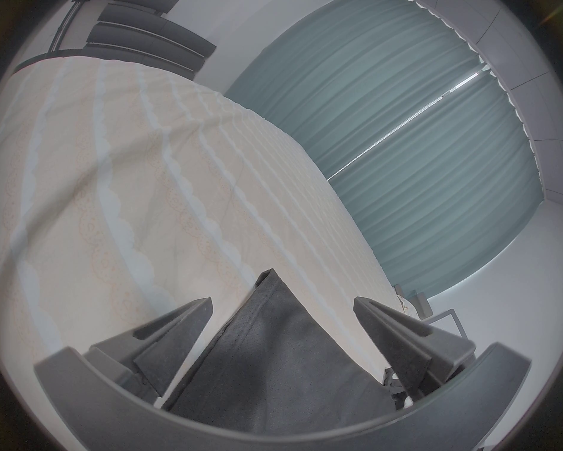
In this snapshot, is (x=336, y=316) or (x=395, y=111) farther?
(x=395, y=111)

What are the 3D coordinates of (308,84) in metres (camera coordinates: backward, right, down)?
(-1.155, 0.260, -1.352)

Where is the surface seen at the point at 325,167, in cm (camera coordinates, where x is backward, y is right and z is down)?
(-134.8, 40.9, -53.9)

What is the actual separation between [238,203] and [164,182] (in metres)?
0.09

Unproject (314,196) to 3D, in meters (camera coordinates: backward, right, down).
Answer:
(-0.497, 0.109, -0.095)

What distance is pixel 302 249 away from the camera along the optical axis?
252mm

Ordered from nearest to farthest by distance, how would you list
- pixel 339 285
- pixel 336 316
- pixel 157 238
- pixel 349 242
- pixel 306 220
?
pixel 157 238
pixel 336 316
pixel 339 285
pixel 306 220
pixel 349 242

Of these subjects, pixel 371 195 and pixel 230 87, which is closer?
pixel 371 195

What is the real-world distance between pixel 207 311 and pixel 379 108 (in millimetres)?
1651

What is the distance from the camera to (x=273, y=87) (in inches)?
50.52

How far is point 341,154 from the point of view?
4.117ft

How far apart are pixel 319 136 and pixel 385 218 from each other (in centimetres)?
96.4

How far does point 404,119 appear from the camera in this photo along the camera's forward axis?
36.37 inches

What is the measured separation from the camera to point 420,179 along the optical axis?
100.7 cm

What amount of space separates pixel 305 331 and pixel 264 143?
449 mm

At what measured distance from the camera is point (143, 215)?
0.312ft

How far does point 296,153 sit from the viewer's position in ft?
2.30

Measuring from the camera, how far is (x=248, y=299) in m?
0.13

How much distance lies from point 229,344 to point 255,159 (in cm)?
31.0

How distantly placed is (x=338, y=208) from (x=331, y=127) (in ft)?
3.14

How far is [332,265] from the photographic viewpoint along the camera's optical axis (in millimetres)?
312

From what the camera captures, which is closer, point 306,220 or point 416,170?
point 306,220

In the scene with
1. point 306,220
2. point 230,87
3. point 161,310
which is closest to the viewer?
point 161,310
